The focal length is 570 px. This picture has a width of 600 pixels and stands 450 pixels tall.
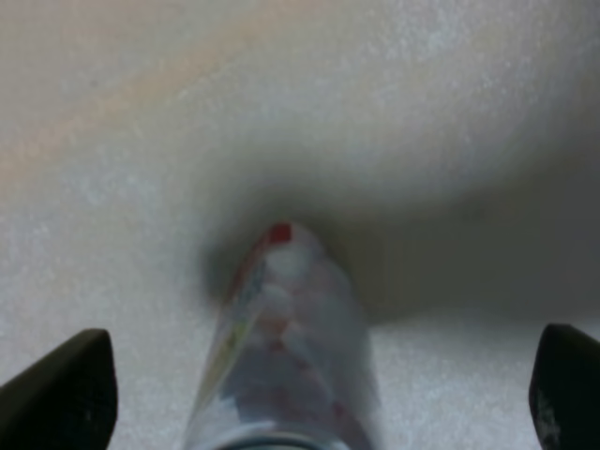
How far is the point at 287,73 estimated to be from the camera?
12.3cm

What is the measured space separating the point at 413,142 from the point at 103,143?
0.069 m

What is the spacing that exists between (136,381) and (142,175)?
0.171 feet

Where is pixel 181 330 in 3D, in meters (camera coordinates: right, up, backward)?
(-0.029, -0.027, -0.141)

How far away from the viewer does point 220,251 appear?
0.136m

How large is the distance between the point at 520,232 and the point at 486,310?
2.1 centimetres

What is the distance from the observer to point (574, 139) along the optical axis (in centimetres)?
12.7

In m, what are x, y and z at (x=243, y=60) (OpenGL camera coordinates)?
(-0.012, 0.034, -0.122)

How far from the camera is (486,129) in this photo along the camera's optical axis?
0.411 ft

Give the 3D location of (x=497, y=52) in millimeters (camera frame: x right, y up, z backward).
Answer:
(41, 35, -119)

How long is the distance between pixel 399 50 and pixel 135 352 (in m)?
0.095

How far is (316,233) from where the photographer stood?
134 mm

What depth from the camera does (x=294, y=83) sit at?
0.124 meters

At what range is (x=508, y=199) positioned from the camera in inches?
5.15

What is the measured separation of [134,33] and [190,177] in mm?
33

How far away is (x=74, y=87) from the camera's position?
0.410ft

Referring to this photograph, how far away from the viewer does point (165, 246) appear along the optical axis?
136 millimetres

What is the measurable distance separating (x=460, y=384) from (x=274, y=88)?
8.6cm
